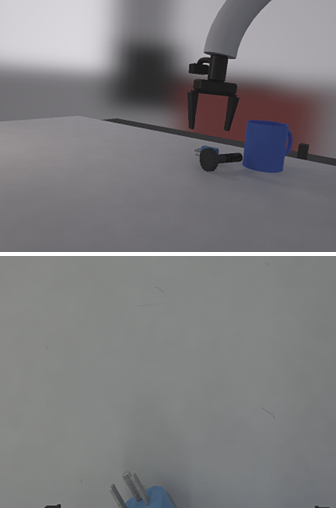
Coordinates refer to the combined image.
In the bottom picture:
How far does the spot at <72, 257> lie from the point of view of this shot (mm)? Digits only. 191
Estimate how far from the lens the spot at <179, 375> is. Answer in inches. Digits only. 7.7
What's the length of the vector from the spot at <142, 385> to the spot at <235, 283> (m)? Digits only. 0.076
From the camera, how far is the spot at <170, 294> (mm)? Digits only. 191
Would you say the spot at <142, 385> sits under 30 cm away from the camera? Yes.
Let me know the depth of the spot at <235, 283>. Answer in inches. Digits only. 7.4
